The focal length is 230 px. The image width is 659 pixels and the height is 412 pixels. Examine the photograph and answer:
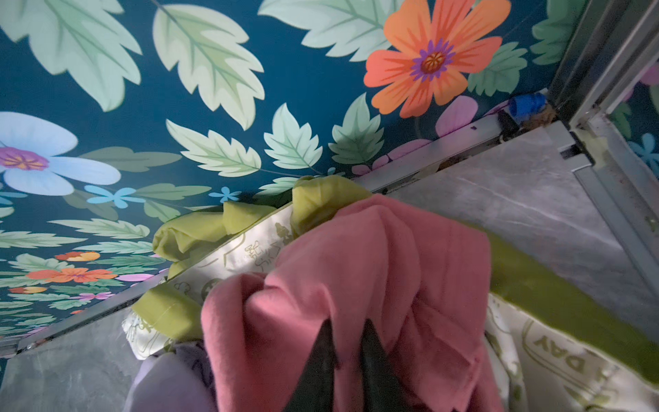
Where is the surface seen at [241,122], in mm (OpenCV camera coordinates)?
(-69, -49, 155)

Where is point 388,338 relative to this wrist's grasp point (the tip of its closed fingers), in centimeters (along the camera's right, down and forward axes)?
(2.0, 0.6, 0.6)

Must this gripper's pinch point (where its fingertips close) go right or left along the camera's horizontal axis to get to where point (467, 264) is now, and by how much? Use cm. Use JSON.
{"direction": "right", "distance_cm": 6.6}

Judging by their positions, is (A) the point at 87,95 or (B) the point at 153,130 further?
(B) the point at 153,130

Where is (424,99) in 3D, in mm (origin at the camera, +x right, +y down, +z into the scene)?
(61, -70, 174)

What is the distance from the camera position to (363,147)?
0.210 m

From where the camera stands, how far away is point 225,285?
0.416 feet

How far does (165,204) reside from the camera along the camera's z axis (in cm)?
21.8

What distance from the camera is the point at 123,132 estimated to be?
14.3 cm

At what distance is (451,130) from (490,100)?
0.118 ft

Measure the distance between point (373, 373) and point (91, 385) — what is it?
55.1cm

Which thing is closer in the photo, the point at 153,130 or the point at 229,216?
the point at 153,130

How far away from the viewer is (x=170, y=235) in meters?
0.244

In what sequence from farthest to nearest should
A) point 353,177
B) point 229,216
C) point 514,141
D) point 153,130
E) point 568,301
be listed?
point 353,177 > point 229,216 > point 514,141 > point 153,130 > point 568,301

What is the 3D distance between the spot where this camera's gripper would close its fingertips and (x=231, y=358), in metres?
0.055

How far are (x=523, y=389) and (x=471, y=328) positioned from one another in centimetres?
5.8

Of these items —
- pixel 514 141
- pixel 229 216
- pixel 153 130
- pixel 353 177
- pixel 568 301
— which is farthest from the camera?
pixel 353 177

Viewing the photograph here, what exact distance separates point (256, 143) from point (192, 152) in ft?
0.153

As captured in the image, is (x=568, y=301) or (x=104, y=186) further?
(x=104, y=186)

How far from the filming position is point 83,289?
37.0 cm

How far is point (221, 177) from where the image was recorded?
20.2 cm

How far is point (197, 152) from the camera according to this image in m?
0.171

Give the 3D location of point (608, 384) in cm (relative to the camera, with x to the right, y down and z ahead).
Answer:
(13.6, 9.0, 11.8)

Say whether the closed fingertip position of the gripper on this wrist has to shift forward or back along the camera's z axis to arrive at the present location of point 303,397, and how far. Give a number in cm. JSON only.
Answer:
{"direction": "back", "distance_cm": 3.6}

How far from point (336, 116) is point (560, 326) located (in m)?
0.167

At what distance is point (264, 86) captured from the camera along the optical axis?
136 millimetres

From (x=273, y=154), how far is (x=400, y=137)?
11.1cm
